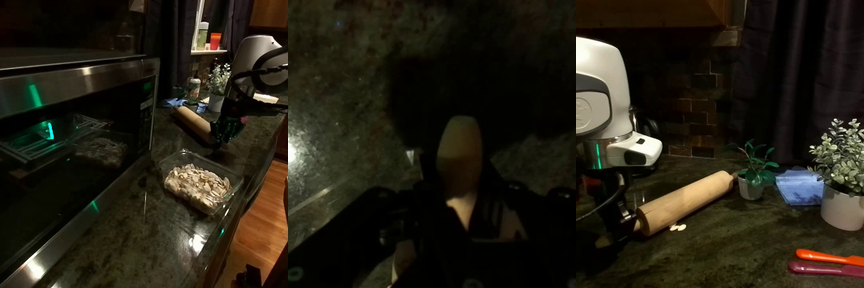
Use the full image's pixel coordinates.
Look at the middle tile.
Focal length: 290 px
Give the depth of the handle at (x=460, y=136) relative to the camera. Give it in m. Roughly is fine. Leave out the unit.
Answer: 0.15
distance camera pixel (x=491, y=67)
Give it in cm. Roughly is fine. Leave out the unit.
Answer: 17
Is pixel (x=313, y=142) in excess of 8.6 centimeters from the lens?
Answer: yes
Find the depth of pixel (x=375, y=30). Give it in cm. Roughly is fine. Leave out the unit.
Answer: 15
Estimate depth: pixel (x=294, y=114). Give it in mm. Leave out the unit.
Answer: 155
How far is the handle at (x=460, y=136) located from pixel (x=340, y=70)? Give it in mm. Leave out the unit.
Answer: 72
